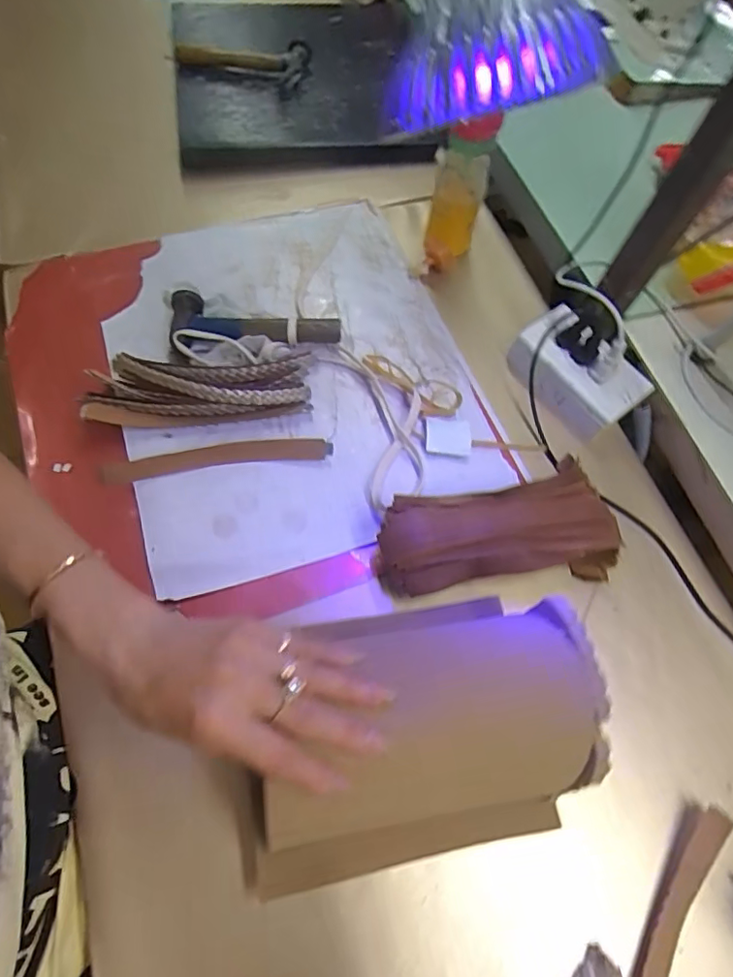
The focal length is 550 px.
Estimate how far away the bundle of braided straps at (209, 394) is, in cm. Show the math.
Edge pixels: (83, 397), (311, 397)
Real size across the view: about 20.3 cm
Apparent size = 311 - 83 = 228 px
Depth = focal length * real size / apparent size = 550 * 20.3 / 228 = 49.0 cm
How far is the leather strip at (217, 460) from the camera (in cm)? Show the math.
Edge pixels: (101, 473), (332, 444)
Real size across the view: about 19.8 cm
Apparent size = sqrt((332 - 101)^2 + (473 - 444)^2) = 233 px
Depth = focal length * real size / apparent size = 550 * 19.8 / 233 = 46.7 cm
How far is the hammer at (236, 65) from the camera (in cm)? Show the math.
Edge pixels: (174, 59), (311, 56)
Real size across the view: about 17.1 cm
Apparent size = sqrt((311 - 174)^2 + (59 - 56)^2) = 137 px
Depth = focal length * real size / apparent size = 550 * 17.1 / 137 = 68.6 cm
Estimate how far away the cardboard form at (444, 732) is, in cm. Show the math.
Edge pixels: (252, 795), (610, 707)
Real size across the view: about 23.4 cm
Apparent size = sqrt((610 - 252)^2 + (795 - 707)^2) = 369 px
Depth = focal length * real size / apparent size = 550 * 23.4 / 369 = 34.9 cm
